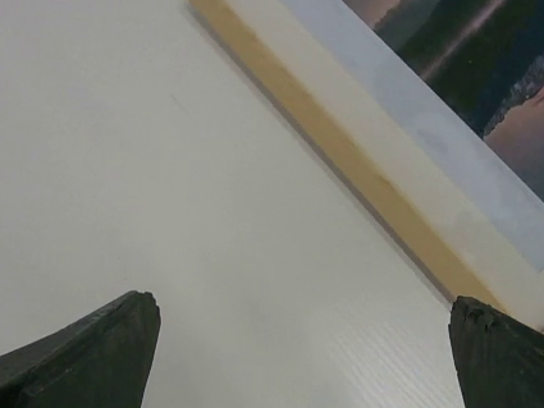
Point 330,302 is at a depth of 0.36 metres.
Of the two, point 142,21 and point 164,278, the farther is point 142,21.
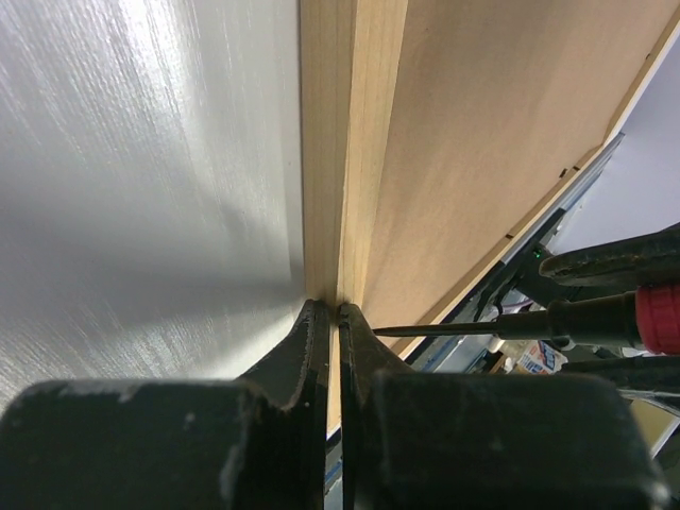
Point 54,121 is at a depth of 0.06 metres.
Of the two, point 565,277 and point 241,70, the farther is point 565,277.
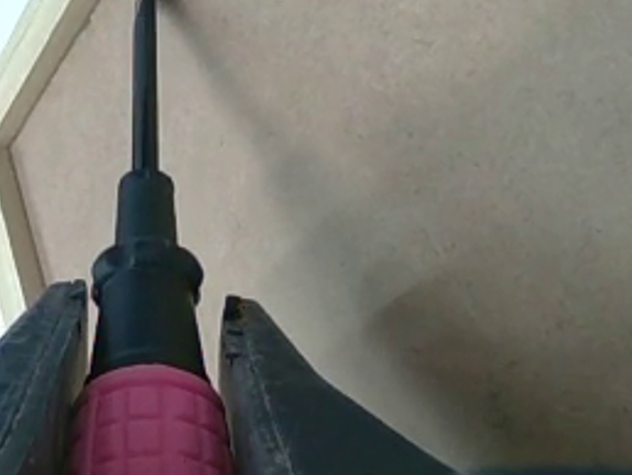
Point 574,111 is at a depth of 0.12 metres.
